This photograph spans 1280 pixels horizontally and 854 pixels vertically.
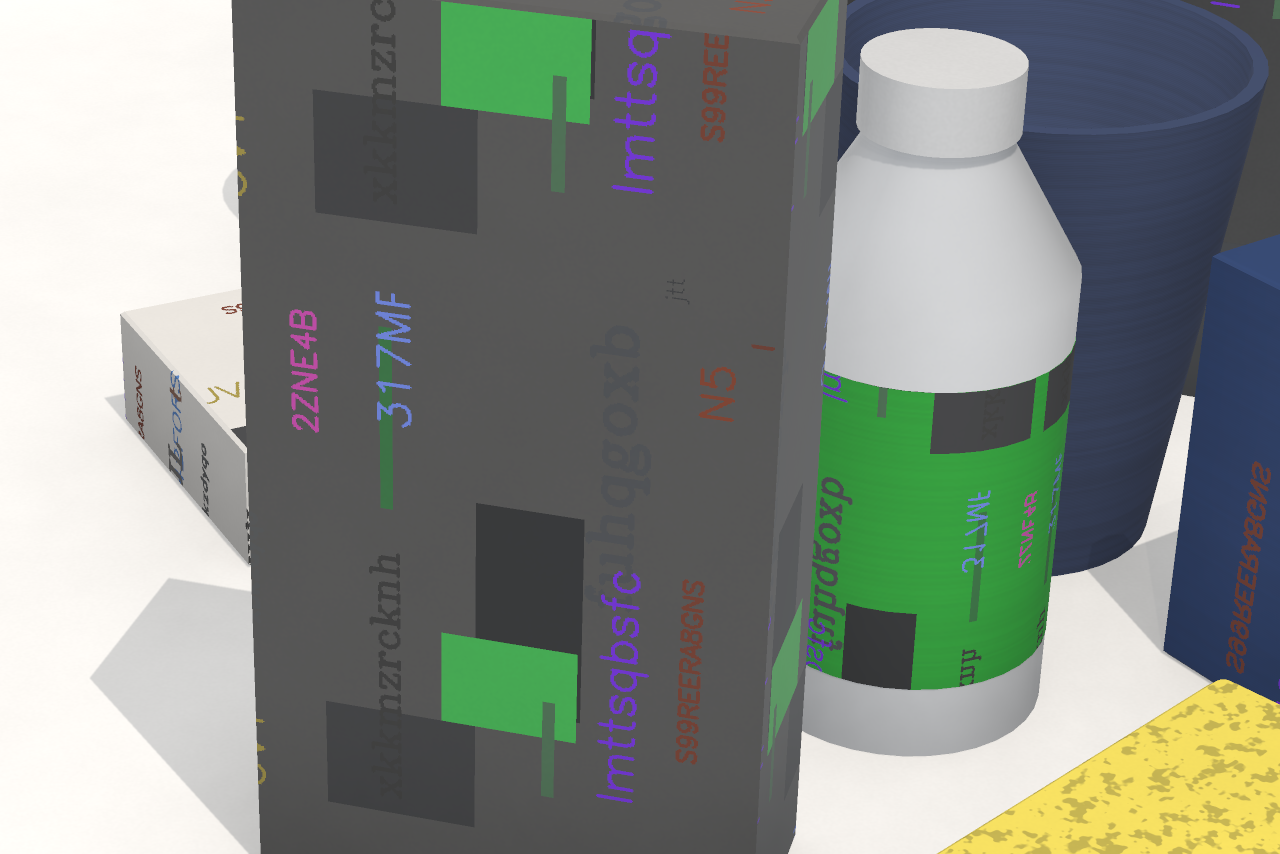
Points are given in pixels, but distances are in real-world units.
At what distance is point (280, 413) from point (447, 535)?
0.034m

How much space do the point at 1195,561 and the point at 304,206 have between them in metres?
0.211

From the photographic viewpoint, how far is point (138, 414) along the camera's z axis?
2.287 ft

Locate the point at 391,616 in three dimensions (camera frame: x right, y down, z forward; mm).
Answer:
(-42, 32, 527)

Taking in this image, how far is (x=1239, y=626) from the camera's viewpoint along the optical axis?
61.1 cm

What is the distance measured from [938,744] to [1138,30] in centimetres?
16.9

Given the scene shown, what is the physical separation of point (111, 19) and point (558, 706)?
0.460 m

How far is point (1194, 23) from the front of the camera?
0.657 meters

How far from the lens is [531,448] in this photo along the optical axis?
505mm

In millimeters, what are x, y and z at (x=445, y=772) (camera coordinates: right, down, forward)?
(-33, 59, 539)

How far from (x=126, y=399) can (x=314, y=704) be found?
0.596ft

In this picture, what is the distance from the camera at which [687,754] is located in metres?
0.524

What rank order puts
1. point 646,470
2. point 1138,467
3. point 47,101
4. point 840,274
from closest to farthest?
point 646,470
point 840,274
point 1138,467
point 47,101

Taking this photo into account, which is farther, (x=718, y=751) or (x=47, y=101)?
(x=47, y=101)

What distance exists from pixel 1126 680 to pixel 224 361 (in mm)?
203

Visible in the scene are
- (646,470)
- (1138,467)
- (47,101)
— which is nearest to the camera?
(646,470)

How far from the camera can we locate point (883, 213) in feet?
1.828

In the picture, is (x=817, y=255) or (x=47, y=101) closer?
(x=817, y=255)

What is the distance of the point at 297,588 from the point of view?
20.85 inches

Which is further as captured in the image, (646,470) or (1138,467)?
(1138,467)

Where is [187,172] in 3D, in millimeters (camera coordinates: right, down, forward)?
(-120, -67, 832)

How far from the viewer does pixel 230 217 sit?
80.7 cm

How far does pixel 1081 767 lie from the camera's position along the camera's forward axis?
1.792 feet
